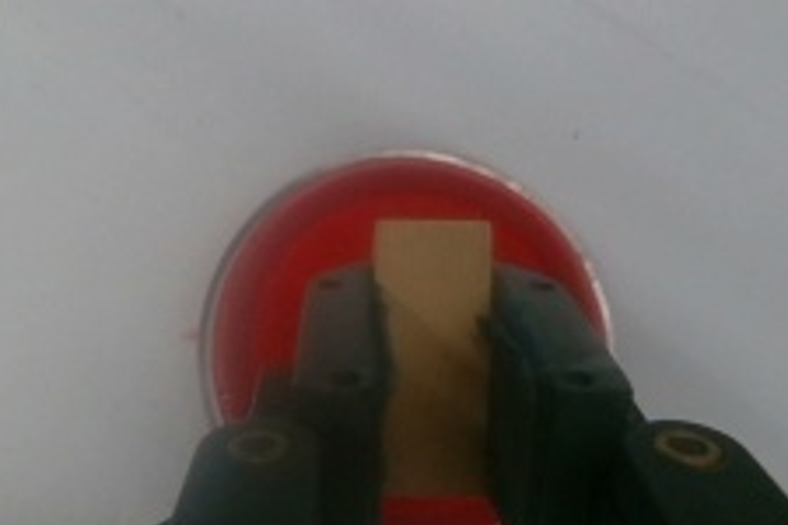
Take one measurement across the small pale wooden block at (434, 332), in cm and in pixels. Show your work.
True size ≈ 3.4 cm
Endpoints: (434, 222), (434, 495)
Size in the image = 495 - 222 = 273 px
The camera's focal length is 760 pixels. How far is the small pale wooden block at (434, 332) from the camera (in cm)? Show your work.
Distance = focal length · true size / size in the image = 760 · 3.4 / 273 = 9.5 cm
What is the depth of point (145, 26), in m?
0.163
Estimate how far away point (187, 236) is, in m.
0.158
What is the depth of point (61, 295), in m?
0.153
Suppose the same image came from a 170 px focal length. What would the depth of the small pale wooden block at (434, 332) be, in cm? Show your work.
Distance = focal length · true size / size in the image = 170 · 3.4 / 273 = 2.1 cm
